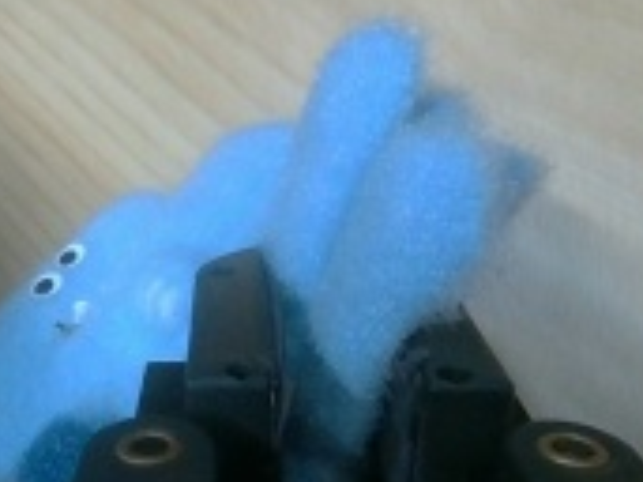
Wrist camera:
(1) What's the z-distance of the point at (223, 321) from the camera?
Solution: 87 millimetres
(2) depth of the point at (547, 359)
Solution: 147 millimetres
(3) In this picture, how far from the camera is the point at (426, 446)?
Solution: 77 millimetres
